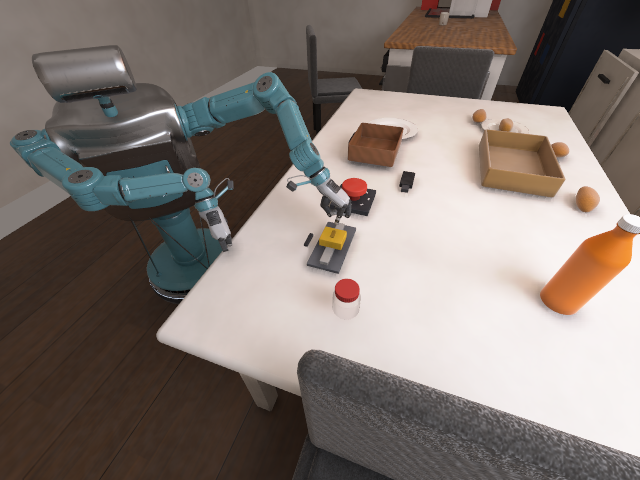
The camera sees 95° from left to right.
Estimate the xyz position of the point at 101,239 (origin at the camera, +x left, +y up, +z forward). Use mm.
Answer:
(1549, 4, 2072)

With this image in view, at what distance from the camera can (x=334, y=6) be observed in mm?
4292

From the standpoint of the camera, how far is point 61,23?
2.47m

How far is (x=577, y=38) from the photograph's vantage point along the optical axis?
286.6 centimetres

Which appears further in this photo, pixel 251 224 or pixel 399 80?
pixel 399 80

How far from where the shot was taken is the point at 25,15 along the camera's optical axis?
7.388ft

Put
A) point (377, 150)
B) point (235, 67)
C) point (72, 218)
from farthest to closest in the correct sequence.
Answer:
point (235, 67), point (72, 218), point (377, 150)

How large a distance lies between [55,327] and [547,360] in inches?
85.05

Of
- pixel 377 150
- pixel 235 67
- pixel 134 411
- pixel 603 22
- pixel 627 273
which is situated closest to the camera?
pixel 627 273

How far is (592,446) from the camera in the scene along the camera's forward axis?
0.37 m

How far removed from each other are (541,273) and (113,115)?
4.441 feet

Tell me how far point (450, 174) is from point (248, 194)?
1.66 m

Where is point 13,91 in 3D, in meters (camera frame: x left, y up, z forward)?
(2.394, 1.160, 2.283)

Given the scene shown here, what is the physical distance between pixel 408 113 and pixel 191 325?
1574 millimetres

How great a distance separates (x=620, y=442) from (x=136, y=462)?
4.925 feet

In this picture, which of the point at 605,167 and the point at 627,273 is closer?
the point at 627,273

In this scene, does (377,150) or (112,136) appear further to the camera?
(377,150)

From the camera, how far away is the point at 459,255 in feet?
2.92

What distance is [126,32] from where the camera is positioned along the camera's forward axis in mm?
2988

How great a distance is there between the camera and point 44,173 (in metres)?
0.83

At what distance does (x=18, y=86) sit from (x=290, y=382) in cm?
323.0

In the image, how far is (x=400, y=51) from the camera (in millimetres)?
2351

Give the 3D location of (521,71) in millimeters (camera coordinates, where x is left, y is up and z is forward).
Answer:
(-2803, 2344, 4066)
